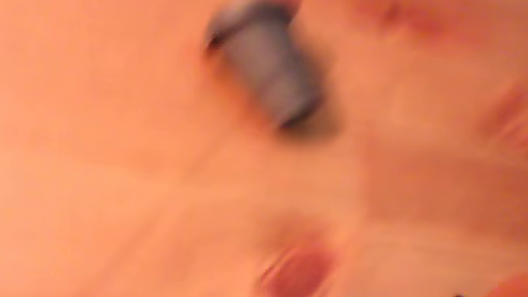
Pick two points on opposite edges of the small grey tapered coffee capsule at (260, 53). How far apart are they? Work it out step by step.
True size ≈ 4.6 cm
Endpoints: (245, 1), (281, 127)
Size in the image = √((281 − 245)² + (127 − 1)²) = 131 px
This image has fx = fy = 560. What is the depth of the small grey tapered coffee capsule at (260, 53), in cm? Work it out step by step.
Depth = focal length × true size / size in the image = 560 × 4.6 / 131 = 19.7 cm
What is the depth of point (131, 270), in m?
0.177
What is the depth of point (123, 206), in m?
0.184
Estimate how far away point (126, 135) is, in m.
0.196
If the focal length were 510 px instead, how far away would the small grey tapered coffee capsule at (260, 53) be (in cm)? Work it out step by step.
Depth = focal length × true size / size in the image = 510 × 4.6 / 131 = 17.9 cm
